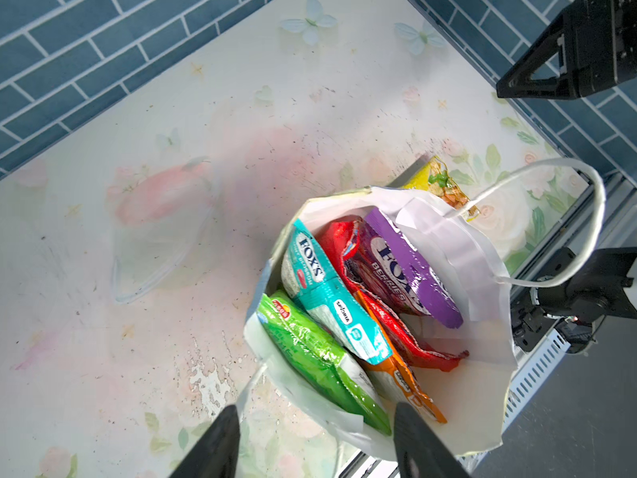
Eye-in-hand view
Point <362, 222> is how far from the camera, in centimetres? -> 27.8 centimetres.
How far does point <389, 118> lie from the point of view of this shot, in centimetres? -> 53.9 centimetres.
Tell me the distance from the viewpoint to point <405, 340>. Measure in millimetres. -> 246 millimetres.
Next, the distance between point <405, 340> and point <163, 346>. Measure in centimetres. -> 37.4 centimetres.
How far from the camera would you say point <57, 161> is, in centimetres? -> 46.9 centimetres.
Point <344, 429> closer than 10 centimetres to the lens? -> No.
